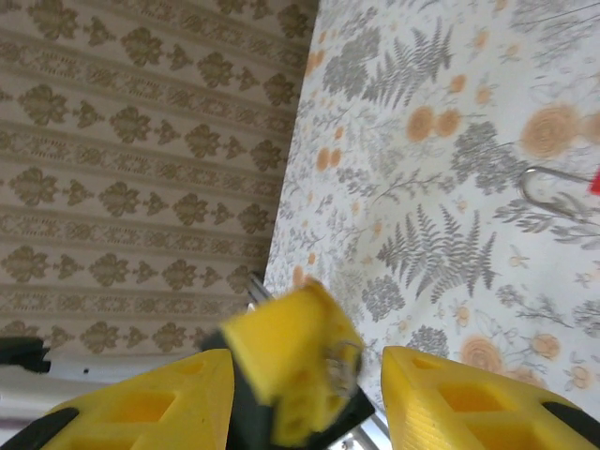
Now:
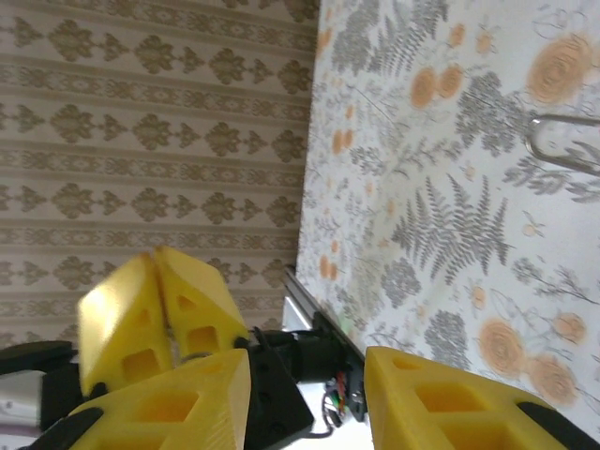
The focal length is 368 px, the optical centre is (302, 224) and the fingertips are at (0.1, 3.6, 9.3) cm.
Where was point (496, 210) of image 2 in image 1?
[485, 241]
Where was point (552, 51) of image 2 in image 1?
[545, 114]
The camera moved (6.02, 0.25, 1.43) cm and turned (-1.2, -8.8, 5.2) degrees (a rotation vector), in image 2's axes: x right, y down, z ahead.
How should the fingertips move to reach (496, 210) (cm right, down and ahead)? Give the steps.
In image 1: (485, 241)
Lens distortion: small
With the camera's turn undone = (485, 241) rotated by (1.2, 8.8, -5.2) degrees = (562, 214)
Parallax in x = 562 - 496 = 66 px
Pixels from centre = 562 - 302 = 260 px
Depth = (focal length · move right - pixels from centre · move ahead) / parallax = (368 · 6.02 - 260 · 1.43) / 66 = (2215.36 - 371.8) / 66 = 1843.56 / 66 = 27.9 cm
Right of the camera = (x - centre x) · depth / focal length = (496 - 302) · 27.9 / 368 = 14.7 cm
Down from the camera = (y - centre y) · depth / focal length = (210 - 224) · 27.9 / 368 = -1.1 cm
From the fingertips = (right, down, depth) - fingertips = (14.7, -1.1, 27.9) - (0.1, 3.6, 9.3) = (14.6, -4.7, 18.6) cm
Between the fingers? no
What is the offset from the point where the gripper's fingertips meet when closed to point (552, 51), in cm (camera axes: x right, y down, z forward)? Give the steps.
In image 1: (545, 114)
Lens distortion: small
With the camera's turn undone = (545, 114) rotated by (1.2, 8.8, -5.2) degrees = (625, 64)
Parallax in x = 625 - 552 = 73 px
Pixels from centre = 625 - 302 = 323 px
Depth = (focal length · move right - pixels from centre · move ahead) / parallax = (368 · 6.02 - 323 · 1.43) / 73 = (2215.36 - 461.89) / 73 = 1753.47 / 73 = 24.0 cm
Right of the camera ≈ 16.5 cm
Down from the camera ≈ -11.6 cm
From the fingertips = (right, down, depth) - fingertips = (16.5, -11.6, 24.0) - (0.1, 3.6, 9.3) = (16.4, -15.2, 14.7) cm
Between the fingers? no
